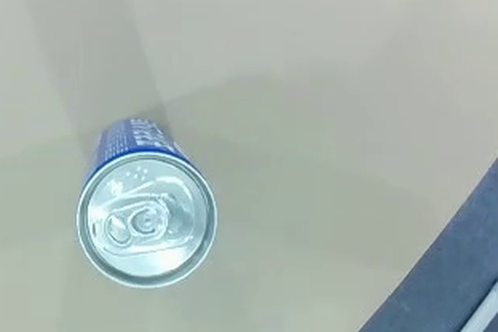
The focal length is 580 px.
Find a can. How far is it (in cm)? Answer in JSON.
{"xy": [147, 209], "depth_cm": 21.1}
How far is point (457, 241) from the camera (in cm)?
134.2
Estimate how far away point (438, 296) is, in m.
1.380
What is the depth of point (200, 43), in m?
0.324
